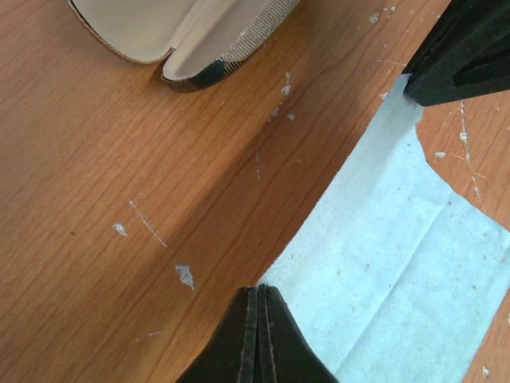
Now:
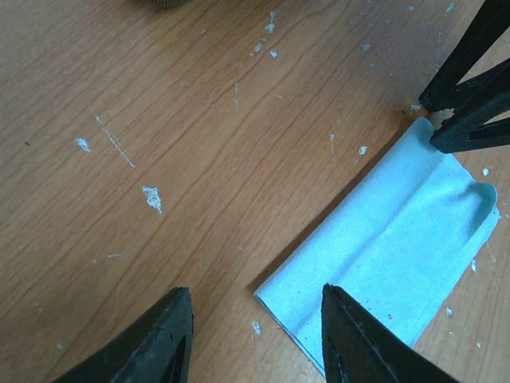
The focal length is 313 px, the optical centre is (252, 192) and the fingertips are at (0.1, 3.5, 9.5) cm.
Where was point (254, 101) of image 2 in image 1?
[275, 169]
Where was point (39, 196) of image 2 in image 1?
[86, 282]
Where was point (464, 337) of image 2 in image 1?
out of view
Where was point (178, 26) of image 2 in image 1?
[199, 101]
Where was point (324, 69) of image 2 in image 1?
[342, 126]
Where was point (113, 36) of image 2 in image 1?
[140, 119]
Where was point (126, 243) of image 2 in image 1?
[164, 321]
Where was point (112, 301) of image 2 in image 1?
[155, 377]
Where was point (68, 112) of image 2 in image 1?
[105, 199]
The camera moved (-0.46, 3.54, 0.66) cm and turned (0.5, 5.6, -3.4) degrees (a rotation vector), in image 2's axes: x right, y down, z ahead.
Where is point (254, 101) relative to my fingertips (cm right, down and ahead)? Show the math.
Match in image 1: (275, 169)
Lens distortion: small
With the camera's turn undone = (275, 169) rotated by (-0.5, -5.6, 3.4) degrees = (246, 172)
Parallax in y = 172 - 101 = 71 px
Pixels from centre = 172 - 192 = -20 px
Depth = (focal length * move down - pixels from centre * move ahead) / parallax = (313 * 3.54 - (-20) * 0.66) / 71 = (1108.02 - (-13.2)) / 71 = 1121.22 / 71 = 15.8 cm
Right of the camera = (x - centre x) * depth / focal length = (254 - 252) * 15.8 / 313 = 0.1 cm
Down from the camera = (y - centre y) * depth / focal length = (101 - 192) * 15.8 / 313 = -4.6 cm
Offset = (right, down, depth) - fingertips = (0.1, -4.6, 15.8) - (0.1, 3.5, 9.5) = (0.0, -8.1, 6.3) cm
Between the fingers? no
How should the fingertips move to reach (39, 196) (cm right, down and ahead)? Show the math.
Match in image 1: (86, 282)
Lens distortion: small
With the camera's turn undone = (86, 282) rotated by (-0.5, -5.6, 3.4) degrees = (38, 279)
Parallax in y = 279 - 196 = 83 px
Pixels from centre = 279 - 192 = 87 px
Depth = (focal length * move down - pixels from centre * move ahead) / parallax = (313 * 3.54 - 87 * 0.66) / 83 = (1108.02 - 57.42) / 83 = 1050.6 / 83 = 12.7 cm
Right of the camera ~ -8.8 cm
Down from the camera ~ 0.2 cm
Offset = (right, down, depth) - fingertips = (-8.8, 0.2, 12.7) - (0.1, 3.5, 9.5) = (-8.9, -3.3, 3.2) cm
Between the fingers? no
